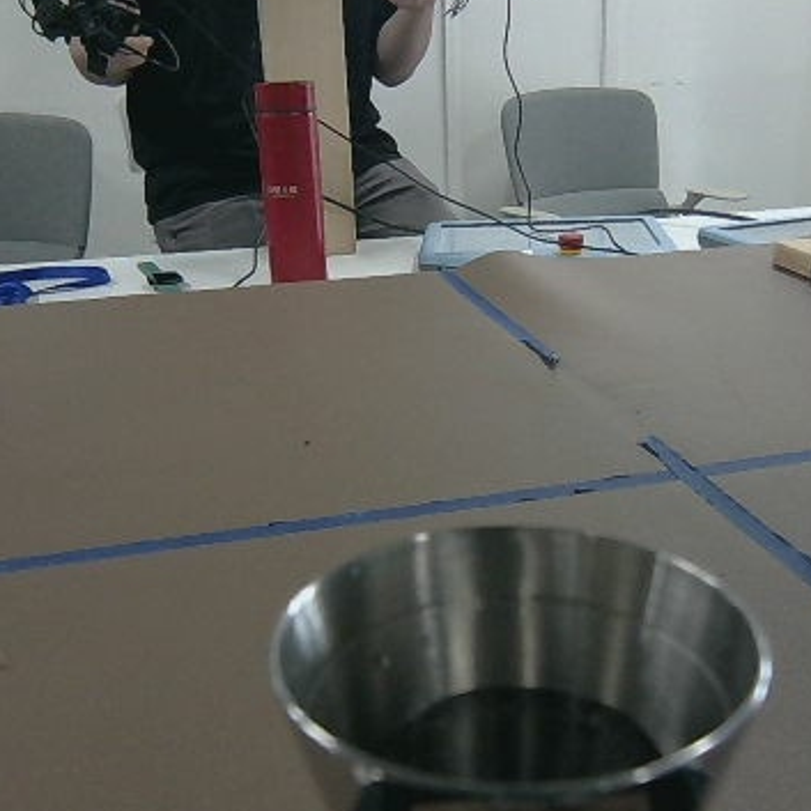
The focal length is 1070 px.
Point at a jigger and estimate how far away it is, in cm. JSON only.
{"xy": [520, 701], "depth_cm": 12.3}
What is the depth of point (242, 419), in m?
0.51
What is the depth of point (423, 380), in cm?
55.8
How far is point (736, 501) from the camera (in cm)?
41.0
